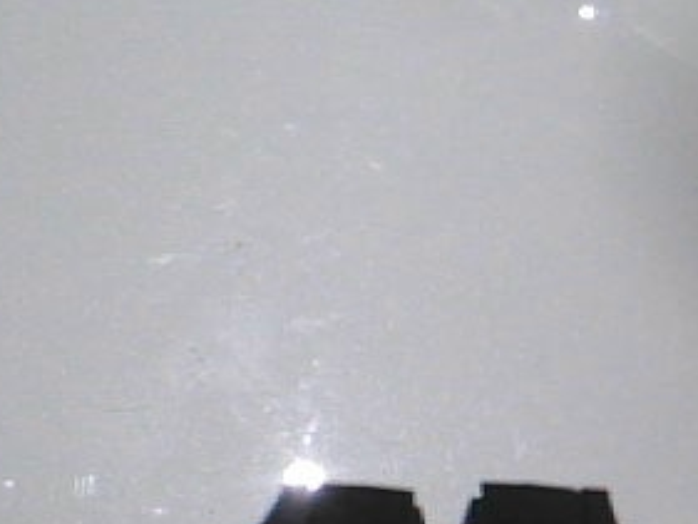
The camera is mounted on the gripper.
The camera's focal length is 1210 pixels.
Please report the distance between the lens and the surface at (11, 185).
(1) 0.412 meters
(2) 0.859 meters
(1) 0.412 meters
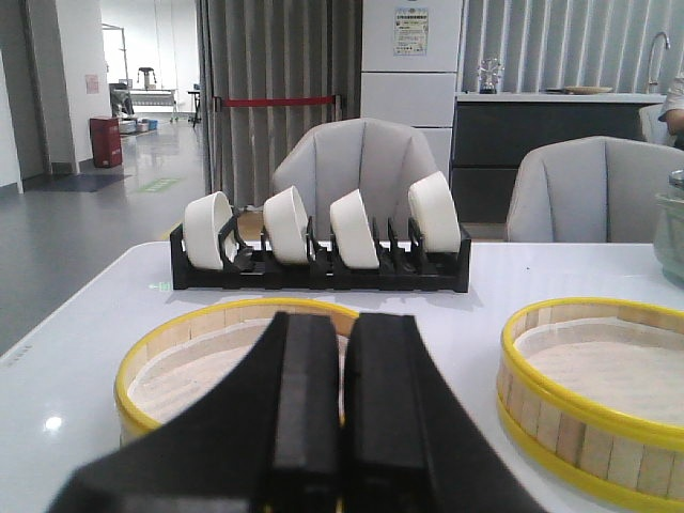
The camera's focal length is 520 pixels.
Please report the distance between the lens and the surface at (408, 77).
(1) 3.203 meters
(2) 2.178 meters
(1) 3.203 meters
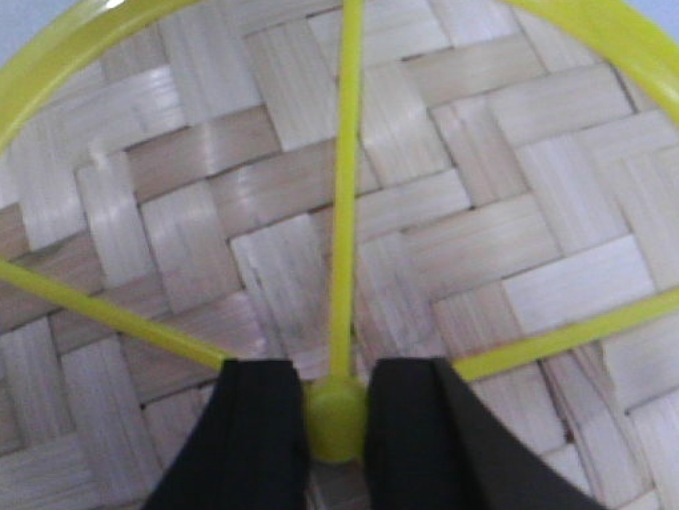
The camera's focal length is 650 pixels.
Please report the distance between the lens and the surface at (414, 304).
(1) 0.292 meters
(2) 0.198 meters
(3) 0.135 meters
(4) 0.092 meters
(3) 0.135 meters
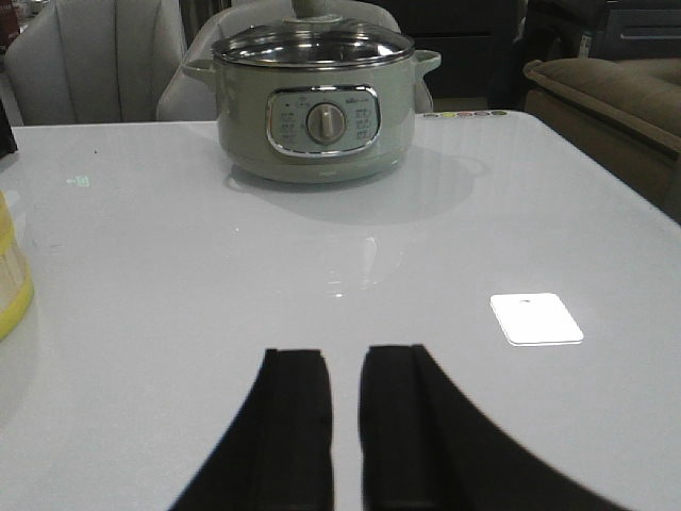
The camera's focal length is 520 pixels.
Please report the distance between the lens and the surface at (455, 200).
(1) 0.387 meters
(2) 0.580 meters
(2) 0.580 meters
